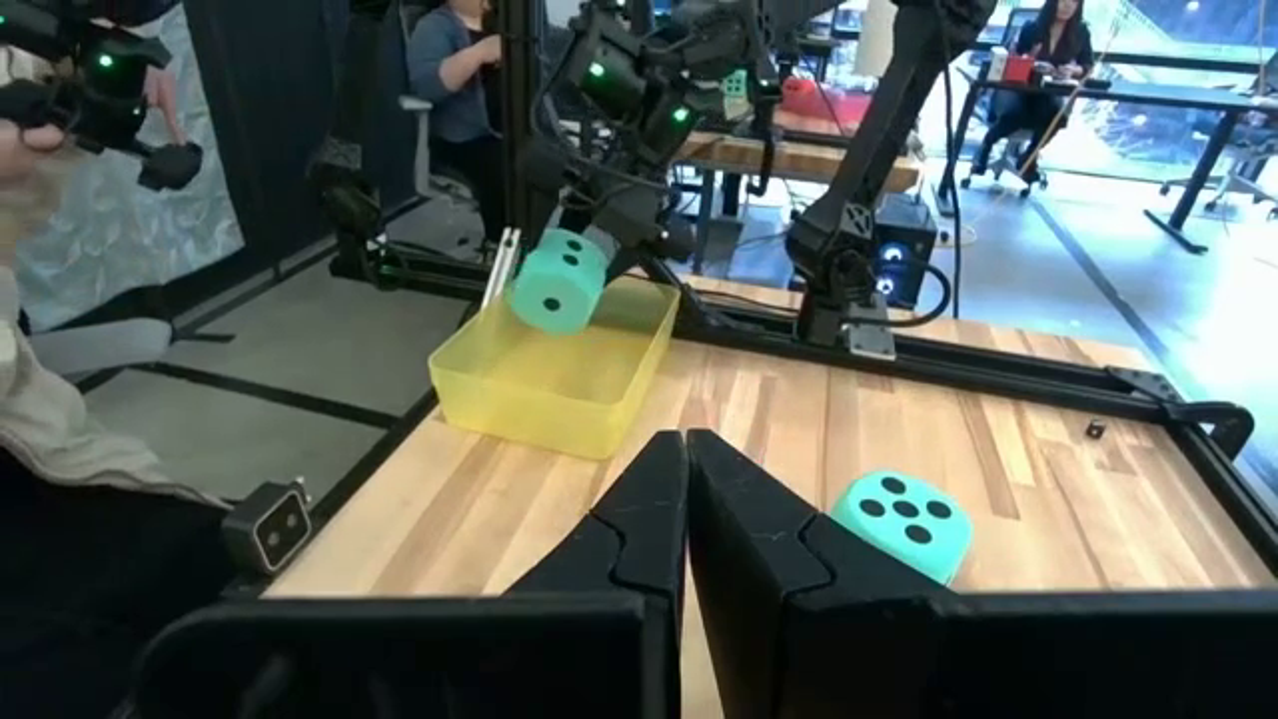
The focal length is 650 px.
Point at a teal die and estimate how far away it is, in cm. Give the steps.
Location: (558, 284)
Edges: (522, 264), (597, 301)
Size in pixels = sqrt((597 - 522)^2 + (301 - 264)^2) = 84 px
Real size: about 8.0 cm
Distance = focal length * real size / size in pixels = 650 * 8.0 / 84 = 61.9 cm
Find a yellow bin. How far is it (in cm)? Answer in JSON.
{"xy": [556, 370], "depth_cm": 70.8}
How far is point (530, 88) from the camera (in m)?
0.685
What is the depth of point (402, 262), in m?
0.892
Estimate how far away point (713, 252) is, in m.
2.702
